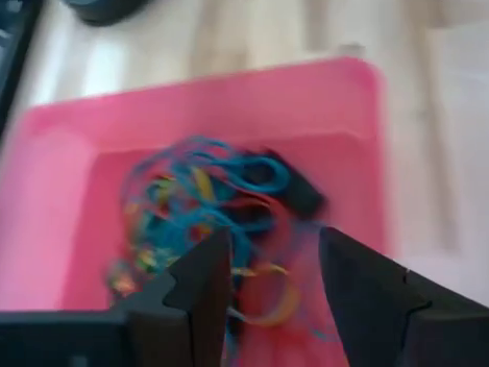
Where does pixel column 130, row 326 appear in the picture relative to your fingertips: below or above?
below
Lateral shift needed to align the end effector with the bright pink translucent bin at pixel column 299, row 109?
0.024 m right
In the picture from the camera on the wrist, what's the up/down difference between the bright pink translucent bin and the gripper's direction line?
0.025 m up
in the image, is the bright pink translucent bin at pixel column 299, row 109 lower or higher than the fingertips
higher
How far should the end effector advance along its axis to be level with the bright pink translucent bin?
0.125 m
